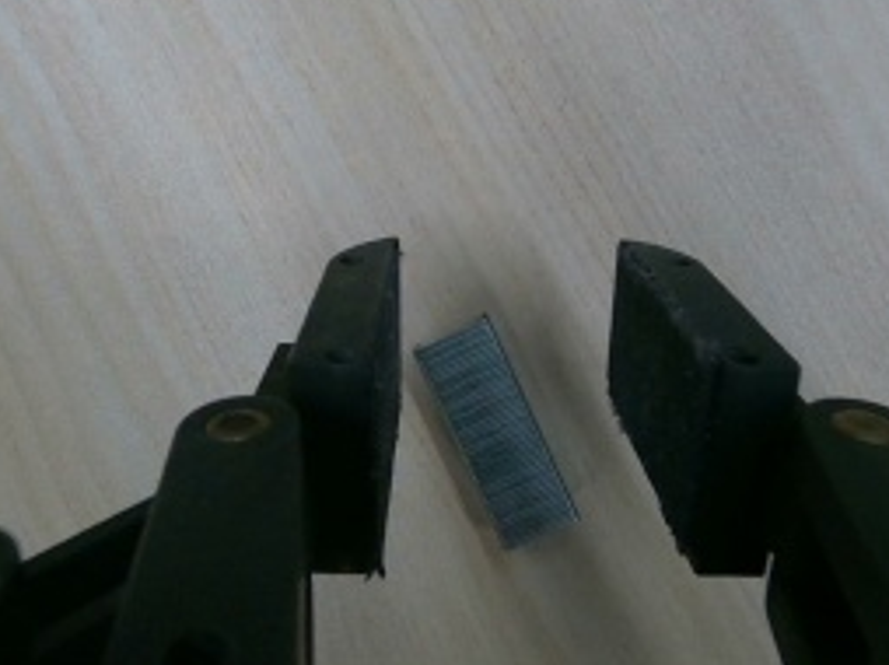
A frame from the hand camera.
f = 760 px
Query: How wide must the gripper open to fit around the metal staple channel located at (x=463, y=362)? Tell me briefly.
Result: 1.2 cm or so.
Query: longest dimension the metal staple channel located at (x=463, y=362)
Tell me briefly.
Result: 3.3 cm, roughly.
